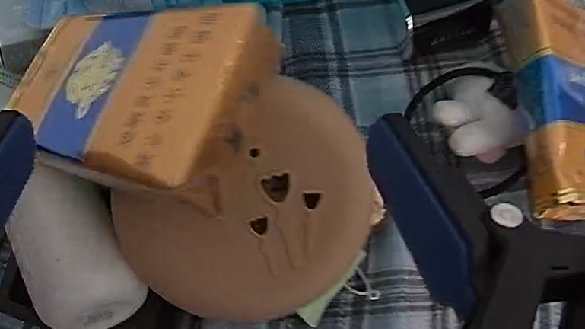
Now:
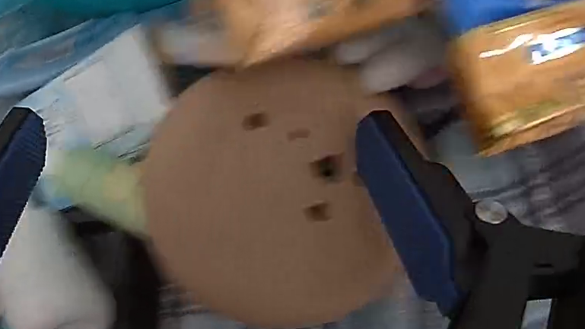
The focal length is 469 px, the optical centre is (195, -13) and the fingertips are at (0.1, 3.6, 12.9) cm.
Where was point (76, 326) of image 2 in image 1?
[111, 308]
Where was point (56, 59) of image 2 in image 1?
[132, 13]
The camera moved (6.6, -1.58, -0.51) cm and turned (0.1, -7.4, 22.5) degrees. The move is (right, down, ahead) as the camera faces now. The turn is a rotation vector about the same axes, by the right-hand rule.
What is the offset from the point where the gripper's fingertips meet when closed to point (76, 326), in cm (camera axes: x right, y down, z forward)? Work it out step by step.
In image 1: (111, 308)
Lens distortion: too large to triangulate
Depth by eye ≈ 12.4 cm
Right of the camera ≈ -4.0 cm
Down from the camera ≈ 11.4 cm
From the fingertips = (right, down, depth) - fingertips = (-4.0, 11.4, 12.4) - (0.1, 3.6, 12.9) = (-4.1, 7.8, -0.5) cm
Would closing now pinch that exact spot? no
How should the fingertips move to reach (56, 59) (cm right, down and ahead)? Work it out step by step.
In image 1: (132, 13)
Lens distortion: small
With the camera's turn undone = (132, 13) rotated by (-0.1, 7.4, -22.5) degrees = (206, 24)
Shift in x = 206 - 56 = 150 px
Pixels from centre = 206 - 195 = 11 px
Depth = (focal length × move right - pixels from centre × move ahead) / shift = (469 × 6.6 - 11 × (-0.51)) / 150 = (3095.4 - (-5.61)) / 150 = 3101.01 / 150 = 20.7 cm
Right of the camera ≈ -6.4 cm
Down from the camera ≈ 3.3 cm
From the fingertips = (right, down, depth) - fingertips = (-6.4, 3.3, 20.7) - (0.1, 3.6, 12.9) = (-6.5, -0.3, 7.8) cm
Would closing now pinch that exact spot? no
